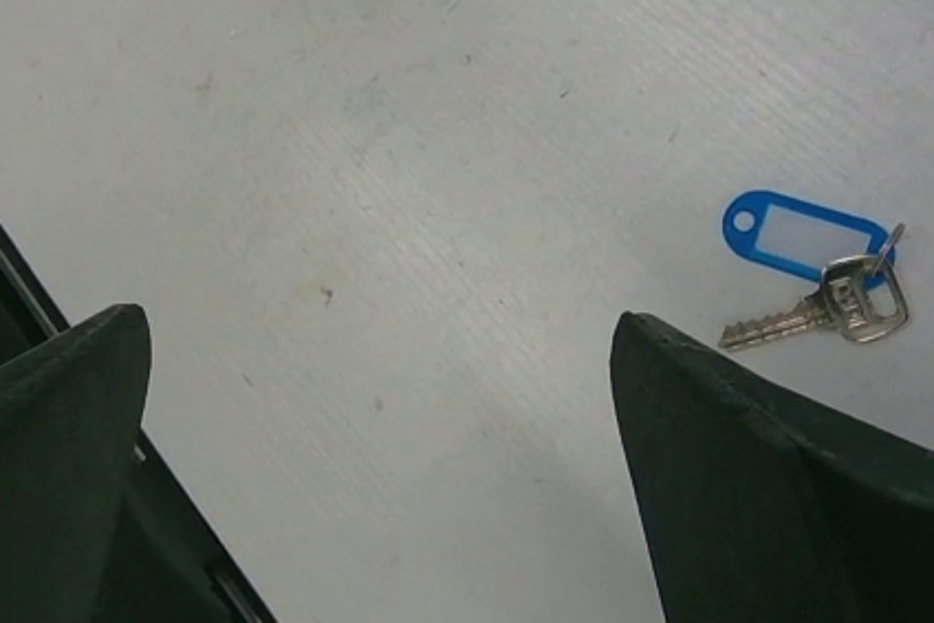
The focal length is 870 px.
| the key @ <844, 309> left-right relation to gripper | Right. |
| fingertips to the key @ <844, 309> along approach axis | 6.2 centimeters. |
